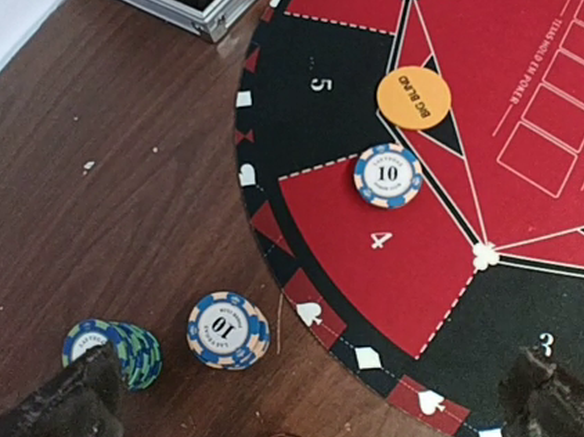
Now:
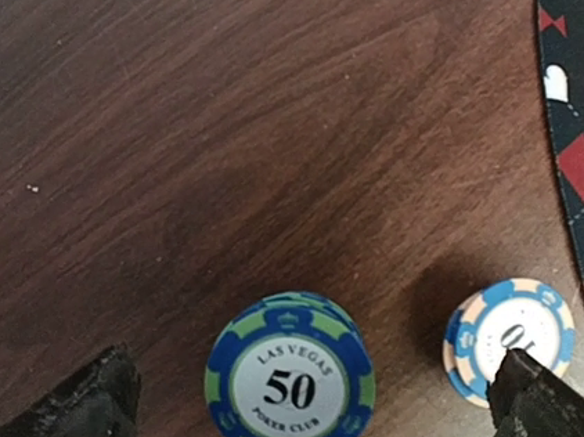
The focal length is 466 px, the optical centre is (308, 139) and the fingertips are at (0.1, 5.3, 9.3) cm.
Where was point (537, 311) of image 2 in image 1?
[230, 308]
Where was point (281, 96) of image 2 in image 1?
[103, 229]
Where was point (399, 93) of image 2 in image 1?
[159, 210]
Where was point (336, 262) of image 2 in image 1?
[142, 307]
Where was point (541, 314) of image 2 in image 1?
[233, 309]
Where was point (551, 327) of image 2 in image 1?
[241, 315]
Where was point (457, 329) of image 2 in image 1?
[188, 326]
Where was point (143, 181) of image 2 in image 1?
[50, 290]
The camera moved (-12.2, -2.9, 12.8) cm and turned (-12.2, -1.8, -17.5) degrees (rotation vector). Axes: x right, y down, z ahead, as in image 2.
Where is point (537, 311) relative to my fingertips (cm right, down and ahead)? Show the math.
Same point in image 1: (230, 308)
Lens distortion: too large to triangulate
Estimated depth ≈ 12.4 cm
Right of the camera ≈ 7.0 cm
Down from the camera ≈ 5.3 cm
From the fingertips = (right, down, depth) - fingertips = (7.0, 5.3, 12.4) - (0.1, 5.3, 9.3) = (6.9, 0.0, 3.1) cm
Would the fingertips close on that exact spot? no
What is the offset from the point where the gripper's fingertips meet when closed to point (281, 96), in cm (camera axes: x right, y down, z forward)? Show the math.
Same point in image 1: (103, 229)
Lens distortion: too large to triangulate
Estimated depth ≈ 16.9 cm
Right of the camera = (x - centre x) · depth / focal length = (281 - 308) · 16.9 / 466 = -1.0 cm
Down from the camera = (y - centre y) · depth / focal length = (96 - 139) · 16.9 / 466 = -1.6 cm
From the fingertips = (right, down, depth) - fingertips = (-1.0, -1.6, 16.9) - (0.1, 5.3, 9.3) = (-1.1, -6.9, 7.6) cm
Would the fingertips close on that exact spot? no
